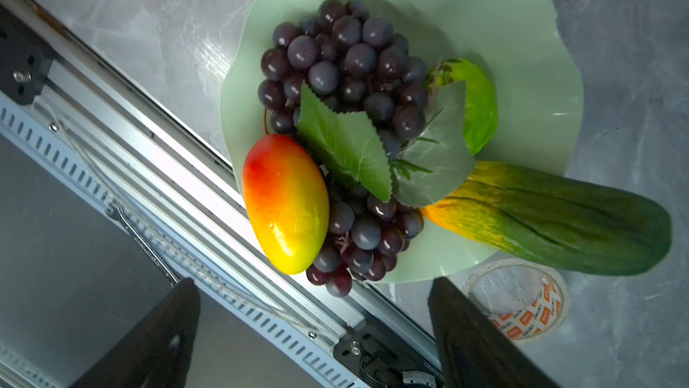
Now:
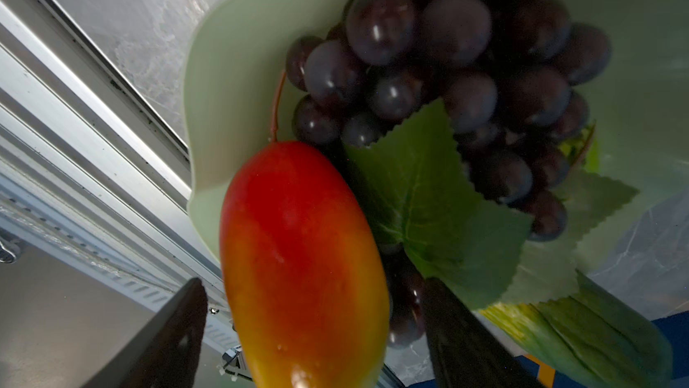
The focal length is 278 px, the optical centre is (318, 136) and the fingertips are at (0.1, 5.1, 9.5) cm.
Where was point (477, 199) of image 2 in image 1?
[335, 115]
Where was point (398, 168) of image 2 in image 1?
[312, 124]
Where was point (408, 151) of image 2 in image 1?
[309, 111]
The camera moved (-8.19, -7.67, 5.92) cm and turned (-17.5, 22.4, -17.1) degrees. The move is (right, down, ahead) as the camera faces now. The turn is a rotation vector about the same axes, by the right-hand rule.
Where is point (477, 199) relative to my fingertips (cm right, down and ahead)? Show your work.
In image 1: (335, 115)
Lens distortion: small
With the camera's turn undone = (335, 115) rotated by (17.5, -22.4, 17.1) degrees = (241, 11)
Shift in x = 241 - 477 = -236 px
Pixels from centre = 241 - 318 = -77 px
Depth = (focal length * move right - pixels from centre * move ahead) / shift = (278 * (-8.19) - (-77) * 5.92) / (-236) = (-2276.82 - (-455.84)) / (-236) = -1820.98 / (-236) = 7.7 cm
Right of the camera = (x - centre x) * depth / focal length = (477 - 318) * 7.7 / 278 = 4.4 cm
Down from the camera = (y - centre y) * depth / focal length = (199 - 136) * 7.7 / 278 = 1.7 cm
Offset = (right, down, depth) - fingertips = (4.4, 1.7, 7.7) - (0.1, 5.1, 9.5) = (4.3, -3.4, -1.8) cm
Is that point where the fingertips would close? no
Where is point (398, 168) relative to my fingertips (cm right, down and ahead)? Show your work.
In image 1: (312, 124)
Lens distortion: small
With the camera's turn undone = (312, 124) rotated by (17.5, -22.4, 17.1) degrees = (212, 10)
Shift in x = 212 - 398 = -186 px
Pixels from centre = 212 - 318 = -106 px
Depth = (focal length * move right - pixels from centre * move ahead) / shift = (278 * (-8.19) - (-106) * 5.92) / (-186) = (-2276.82 - (-627.52)) / (-186) = -1649.3 / (-186) = 8.9 cm
Right of the camera = (x - centre x) * depth / focal length = (398 - 318) * 8.9 / 278 = 2.6 cm
Down from the camera = (y - centre y) * depth / focal length = (168 - 136) * 8.9 / 278 = 1.0 cm
Offset = (right, down, depth) - fingertips = (2.6, 1.0, 8.9) - (0.1, 5.1, 9.5) = (2.5, -4.1, -0.6) cm
Is that point where the fingertips would close? no
